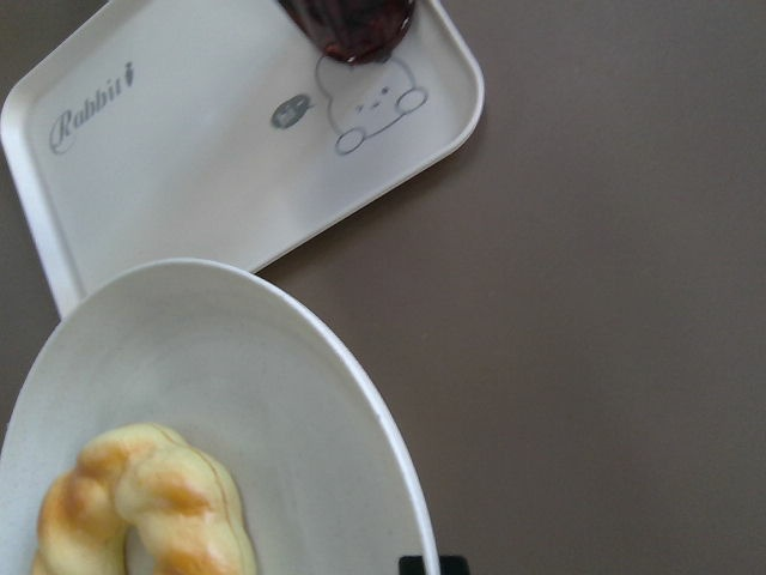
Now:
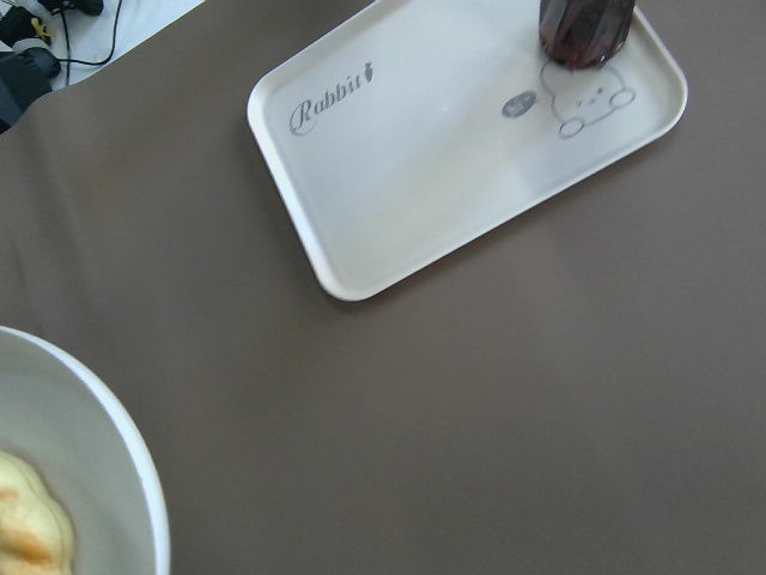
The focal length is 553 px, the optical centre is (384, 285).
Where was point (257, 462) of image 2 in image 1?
out of view
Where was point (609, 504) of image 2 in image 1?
out of view
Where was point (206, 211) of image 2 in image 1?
out of view
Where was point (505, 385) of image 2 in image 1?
hidden
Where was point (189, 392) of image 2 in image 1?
out of view
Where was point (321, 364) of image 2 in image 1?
hidden
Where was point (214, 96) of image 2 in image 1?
out of view
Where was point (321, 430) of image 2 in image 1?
hidden
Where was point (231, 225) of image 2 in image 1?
out of view
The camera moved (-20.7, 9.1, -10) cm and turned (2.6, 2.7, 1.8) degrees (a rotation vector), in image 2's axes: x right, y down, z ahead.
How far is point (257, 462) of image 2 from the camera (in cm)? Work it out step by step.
Match in image 1: out of view, so can't triangulate
Depth by eye: about 47.3 cm
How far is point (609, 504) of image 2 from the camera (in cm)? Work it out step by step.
Match in image 1: out of view, so can't triangulate
Depth by eye: about 38.6 cm
